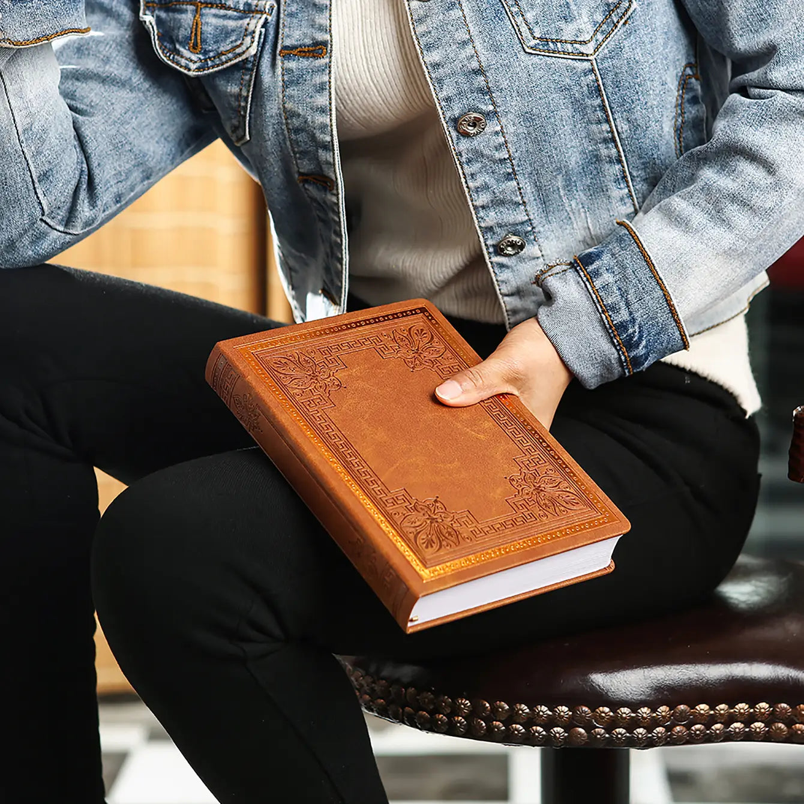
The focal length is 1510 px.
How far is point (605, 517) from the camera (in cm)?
90.6
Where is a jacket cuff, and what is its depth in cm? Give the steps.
Location: (610, 311)
Opposite edges: (609, 380), (618, 221)
Size in pixels = sqrt((618 - 609)^2 + (380 - 221)^2) = 159 px
Real size ≈ 10.6 cm
Depth = focal length * real size / size in pixels = 1510 * 10.6 / 159 = 100.7 cm
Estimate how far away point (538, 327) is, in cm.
100.2
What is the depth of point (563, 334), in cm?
99.7
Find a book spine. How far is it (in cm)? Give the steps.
Location: (307, 484)
Opposite edges: (210, 356), (408, 629)
Size in pixels = sqrt((408 - 210)^2 + (629 - 356)^2) = 337 px
Real size ≈ 20.2 cm
Depth = focal length * real size / size in pixels = 1510 * 20.2 / 337 = 90.5 cm
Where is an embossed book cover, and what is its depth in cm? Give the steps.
Location: (416, 463)
Opposite edges: (239, 338), (583, 579)
Size in pixels = sqrt((583 - 239)^2 + (579 - 338)^2) = 420 px
Real size ≈ 25.3 cm
Depth = focal length * real size / size in pixels = 1510 * 25.3 / 420 = 91.0 cm
